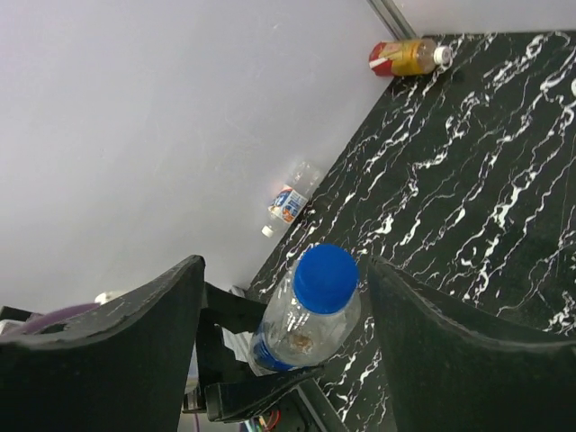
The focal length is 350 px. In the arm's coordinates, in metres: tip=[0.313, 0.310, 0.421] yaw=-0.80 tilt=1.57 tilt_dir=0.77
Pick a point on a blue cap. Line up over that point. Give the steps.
Blue cap: at (327, 270)
Where the gripper would land: (323, 285)
Offset right in the picture ≈ 0.002 m
Offset up in the picture ≈ 0.008 m
Picture right, in the arm's axes = (cos(yaw), sin(yaw)) = (cos(-0.80), sin(-0.80)) = (0.697, -0.717)
Picture up, in the arm's axes = (-sin(yaw), cos(yaw)) = (0.717, 0.697)
Move = offset right * picture right + offset up * picture up = 0.002 * (0.697, -0.717) + 0.008 * (0.717, 0.697) = (0.007, 0.004) m
Target = tip + move = (0.313, 0.310) + (0.007, 0.004) = (0.320, 0.314) m
Length of the move = sqrt(0.007^2 + 0.004^2) = 0.008 m
Lined up before moving (within 0.02 m)? 0.008 < 0.02, so yes
